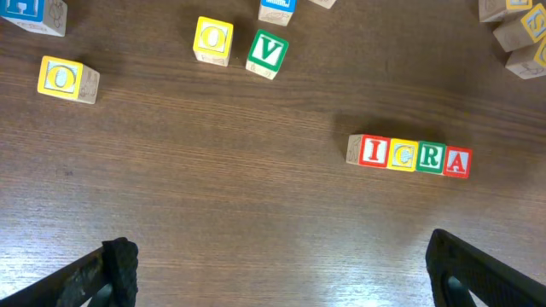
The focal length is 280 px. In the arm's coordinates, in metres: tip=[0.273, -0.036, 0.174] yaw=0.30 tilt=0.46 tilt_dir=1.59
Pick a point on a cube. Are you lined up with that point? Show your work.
Cube: at (66, 80)
Spot straight below the gripper: (246, 185)
Error right in the picture ≈ -0.148 m
Error up in the picture ≈ 0.090 m
Picture right, in the arm's axes = (cos(yaw), sin(yaw)) = (cos(0.30), sin(0.30)) = (0.955, 0.296)
Picture up, in the arm's axes = (-sin(yaw), cos(yaw)) = (-0.296, 0.955)
Move = error right × picture right + error up × picture up = -0.148 × (0.955, 0.296) + 0.090 × (-0.296, 0.955) = (-0.168, 0.042) m
Goal = tip + move = (0.273, -0.036) + (-0.168, 0.042) = (0.105, 0.006) m
Length of the move = √((-0.168)² + 0.042²) = 0.173 m
Lined up (within 0.02 m)? 0.173 ≥ 0.02, so no
